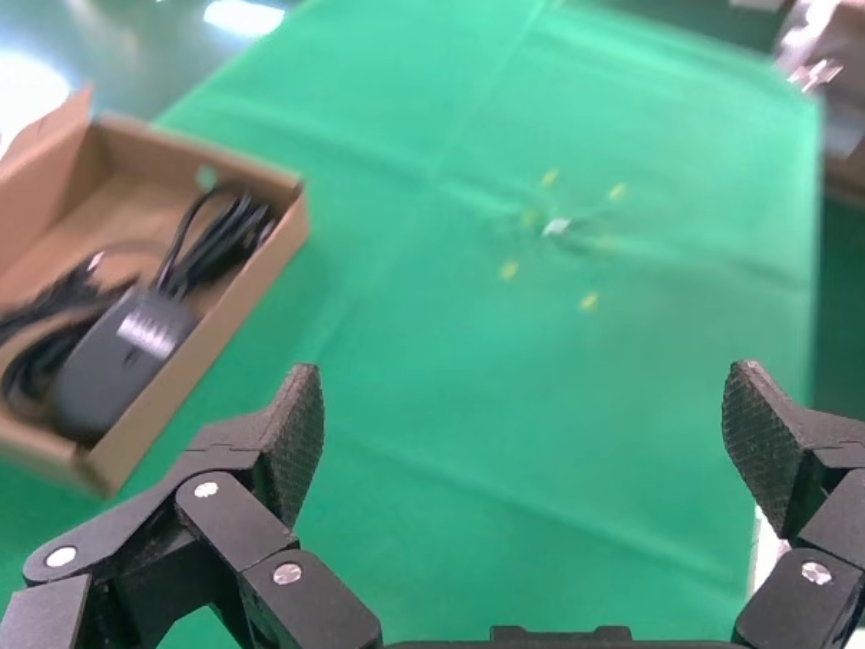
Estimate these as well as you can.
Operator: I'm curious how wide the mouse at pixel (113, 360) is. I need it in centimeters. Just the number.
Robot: 4.5
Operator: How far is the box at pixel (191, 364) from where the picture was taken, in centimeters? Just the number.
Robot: 38.6
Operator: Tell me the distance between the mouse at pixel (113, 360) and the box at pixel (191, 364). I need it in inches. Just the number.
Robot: 1.7
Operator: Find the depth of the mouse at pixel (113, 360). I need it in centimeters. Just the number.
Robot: 35.4
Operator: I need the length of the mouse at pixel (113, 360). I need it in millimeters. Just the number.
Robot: 95
